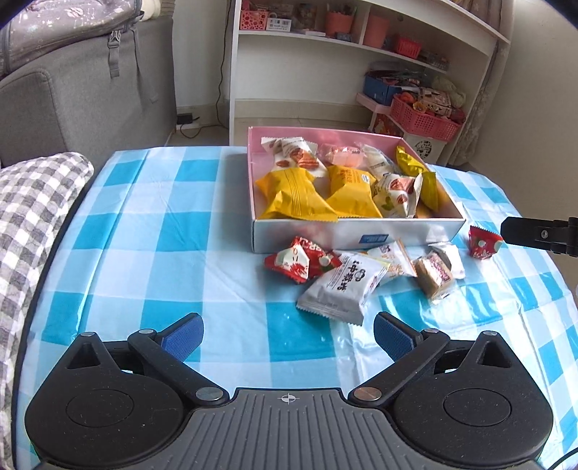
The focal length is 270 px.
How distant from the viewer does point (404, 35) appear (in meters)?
0.86

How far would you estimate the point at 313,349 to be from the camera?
0.21m

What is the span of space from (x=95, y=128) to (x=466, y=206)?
66.0cm

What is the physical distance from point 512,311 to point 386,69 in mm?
1238

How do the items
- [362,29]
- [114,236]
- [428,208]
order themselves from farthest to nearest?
[362,29], [428,208], [114,236]

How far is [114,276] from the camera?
0.735ft

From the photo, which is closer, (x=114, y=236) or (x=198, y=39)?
(x=114, y=236)

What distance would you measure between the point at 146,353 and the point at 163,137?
3.116ft

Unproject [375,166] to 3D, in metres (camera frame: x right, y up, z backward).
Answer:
(0.117, 0.113, -0.340)

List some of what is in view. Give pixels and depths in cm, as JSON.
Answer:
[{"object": "box", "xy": [358, 237], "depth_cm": 26.7}, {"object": "table", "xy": [163, 253], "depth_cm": 25.1}]

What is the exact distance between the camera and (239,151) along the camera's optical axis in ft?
1.26

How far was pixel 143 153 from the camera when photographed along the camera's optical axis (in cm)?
35.1

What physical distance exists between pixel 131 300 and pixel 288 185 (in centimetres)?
18.4

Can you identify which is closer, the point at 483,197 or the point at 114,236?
the point at 114,236

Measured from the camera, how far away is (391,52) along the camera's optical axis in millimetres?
844

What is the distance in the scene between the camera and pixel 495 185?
463mm

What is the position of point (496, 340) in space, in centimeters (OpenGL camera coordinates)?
(7.6, -3.3, -7.4)

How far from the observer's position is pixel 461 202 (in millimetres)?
380
